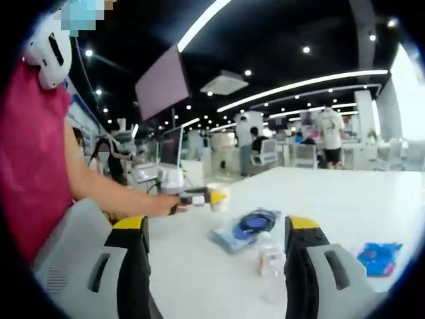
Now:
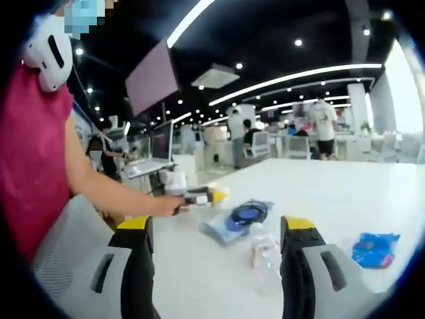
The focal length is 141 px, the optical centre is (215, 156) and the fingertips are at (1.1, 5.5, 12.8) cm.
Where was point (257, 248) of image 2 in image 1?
[265, 257]
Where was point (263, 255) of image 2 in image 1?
[270, 264]
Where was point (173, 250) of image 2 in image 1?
[179, 256]
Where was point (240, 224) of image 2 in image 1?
[248, 232]
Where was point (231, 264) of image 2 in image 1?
[238, 271]
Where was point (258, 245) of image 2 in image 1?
[266, 254]
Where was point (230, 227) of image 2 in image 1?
[238, 236]
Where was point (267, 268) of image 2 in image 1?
[275, 277]
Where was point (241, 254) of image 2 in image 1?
[248, 262]
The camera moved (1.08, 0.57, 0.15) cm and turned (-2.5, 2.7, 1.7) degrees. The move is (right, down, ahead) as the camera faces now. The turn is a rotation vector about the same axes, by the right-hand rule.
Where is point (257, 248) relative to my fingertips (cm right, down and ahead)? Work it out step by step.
Match in image 1: (265, 257)
Lens distortion: too large to triangulate
Depth ~ 20.2 cm
Right of the camera ~ 7.3 cm
Down from the camera ~ 16.3 cm
From the fingertips = (right, down, depth) - fingertips = (7.3, 16.3, 20.2) - (1.1, 5.5, 12.8) = (6.2, 10.8, 7.4) cm
Between the fingers? no
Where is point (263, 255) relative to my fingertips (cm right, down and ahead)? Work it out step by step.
Match in image 1: (270, 264)
Lens distortion: too large to triangulate
Depth ~ 18.1 cm
Right of the camera ~ 7.8 cm
Down from the camera ~ 16.3 cm
From the fingertips = (right, down, depth) - fingertips = (7.8, 16.3, 18.1) - (1.1, 5.5, 12.8) = (6.7, 10.8, 5.3) cm
Between the fingers? no
